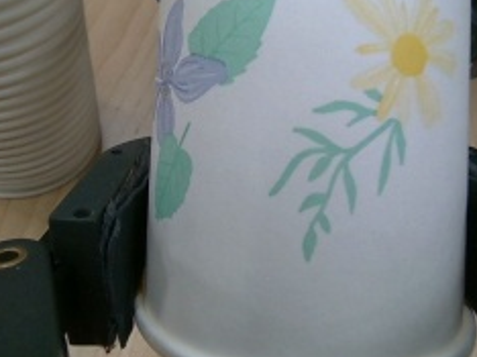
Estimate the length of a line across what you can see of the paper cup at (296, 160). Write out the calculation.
Physical size ≈ 5.0 cm
Edge pixels: (153, 160), (465, 160)
Size in the image = 465 − 153 = 312 px
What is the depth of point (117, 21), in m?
0.269
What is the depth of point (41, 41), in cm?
14.1
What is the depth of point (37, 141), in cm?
17.2
